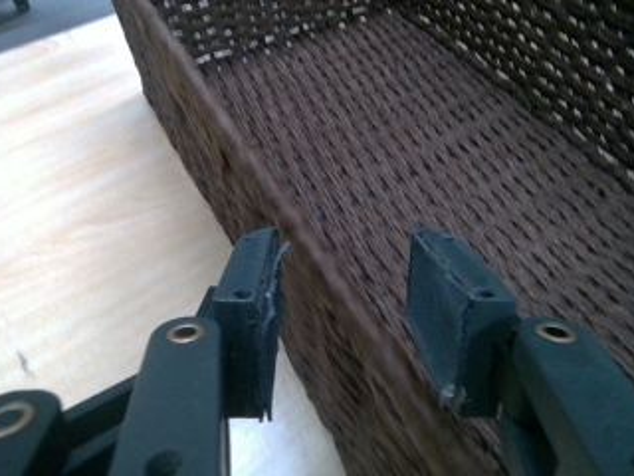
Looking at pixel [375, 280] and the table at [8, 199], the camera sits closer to pixel [375, 280].
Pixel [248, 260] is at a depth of 88 mm.
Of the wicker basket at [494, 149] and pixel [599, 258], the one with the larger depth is the wicker basket at [494, 149].
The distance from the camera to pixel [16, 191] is 274 mm.
